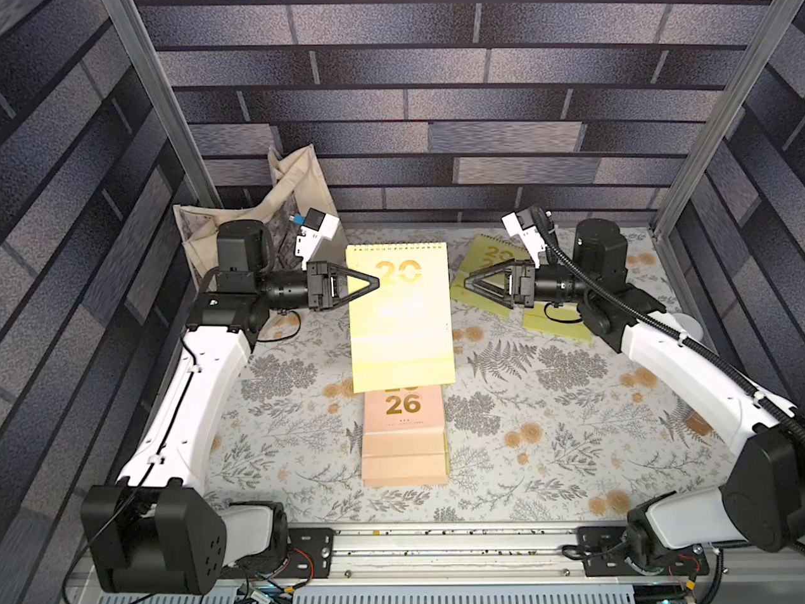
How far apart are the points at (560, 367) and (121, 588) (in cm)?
80.5
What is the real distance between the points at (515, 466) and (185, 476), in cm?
61.0
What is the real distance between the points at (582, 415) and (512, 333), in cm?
21.9
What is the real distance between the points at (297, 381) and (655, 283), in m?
0.870
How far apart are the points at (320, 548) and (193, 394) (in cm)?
44.7
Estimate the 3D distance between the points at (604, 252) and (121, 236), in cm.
83.9
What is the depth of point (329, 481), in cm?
83.1
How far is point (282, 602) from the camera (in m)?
0.734
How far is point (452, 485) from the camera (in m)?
0.828
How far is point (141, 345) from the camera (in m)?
0.920
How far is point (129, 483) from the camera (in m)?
0.407
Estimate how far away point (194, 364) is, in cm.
49.4
